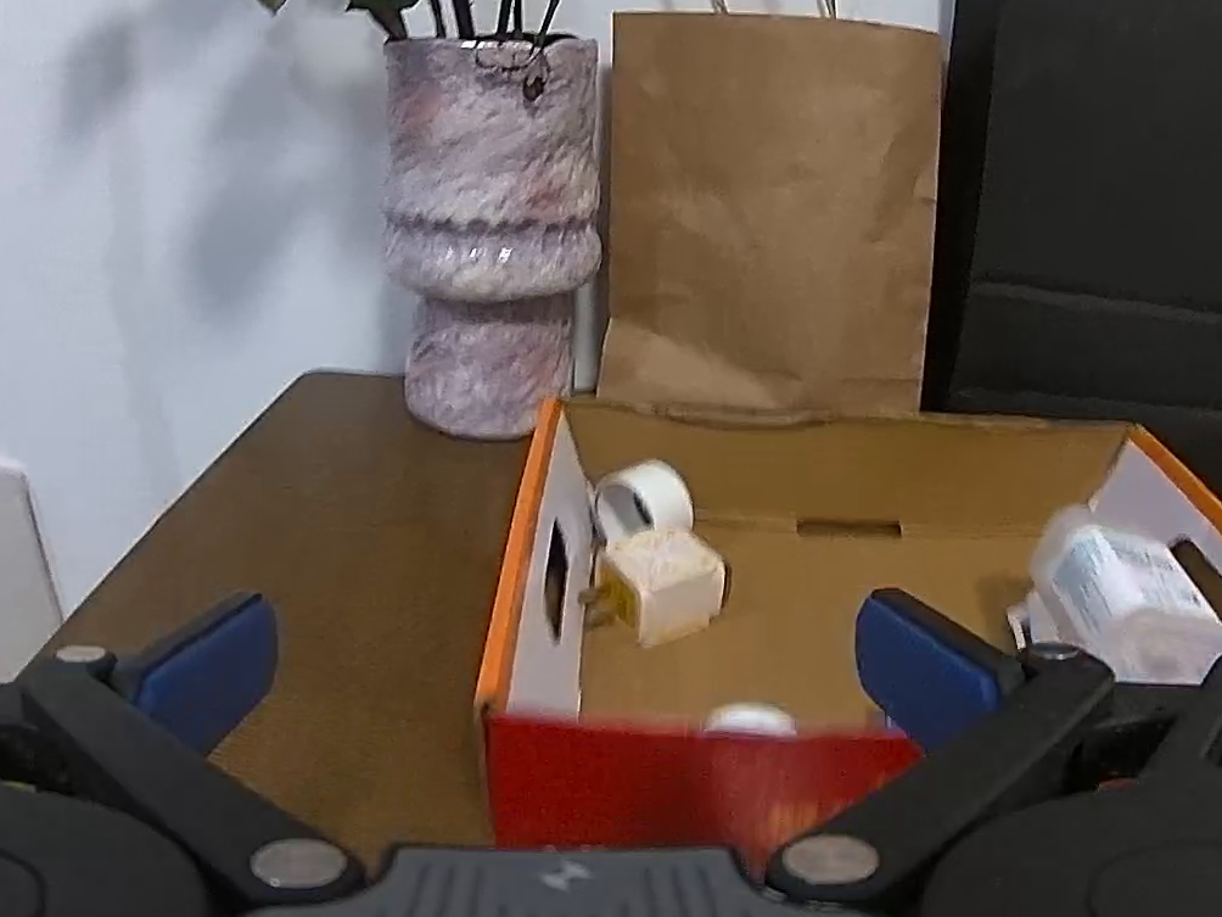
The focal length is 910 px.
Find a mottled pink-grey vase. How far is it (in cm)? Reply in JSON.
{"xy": [495, 163], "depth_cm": 48.5}
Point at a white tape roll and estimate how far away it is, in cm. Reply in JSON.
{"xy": [637, 498], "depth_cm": 43.2}
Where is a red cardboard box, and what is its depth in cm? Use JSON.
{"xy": [935, 504], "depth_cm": 46.2}
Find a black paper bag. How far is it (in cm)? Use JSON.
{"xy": [1131, 124], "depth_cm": 43.7}
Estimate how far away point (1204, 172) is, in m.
0.435
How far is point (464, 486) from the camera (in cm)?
50.7
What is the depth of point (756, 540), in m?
0.461
